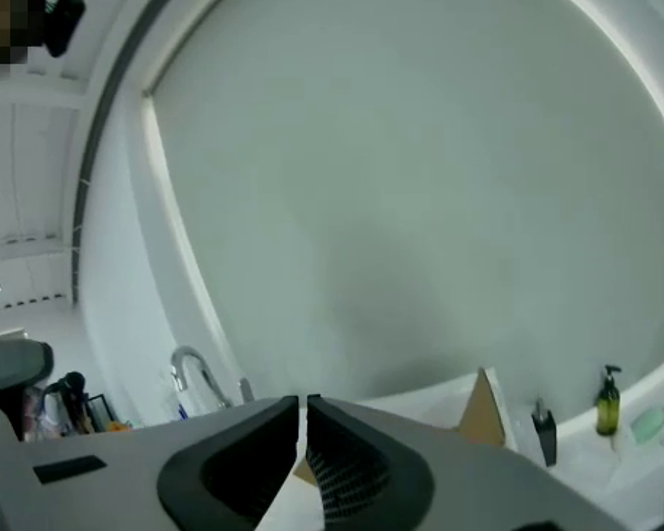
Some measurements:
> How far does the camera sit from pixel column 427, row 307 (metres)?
about 0.433 metres
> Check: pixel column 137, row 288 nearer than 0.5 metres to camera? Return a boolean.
false
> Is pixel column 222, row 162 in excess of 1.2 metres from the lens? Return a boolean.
false
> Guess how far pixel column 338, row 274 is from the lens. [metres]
about 0.508 metres
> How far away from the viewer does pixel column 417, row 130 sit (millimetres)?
about 392 millimetres
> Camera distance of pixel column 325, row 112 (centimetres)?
about 46.2 centimetres
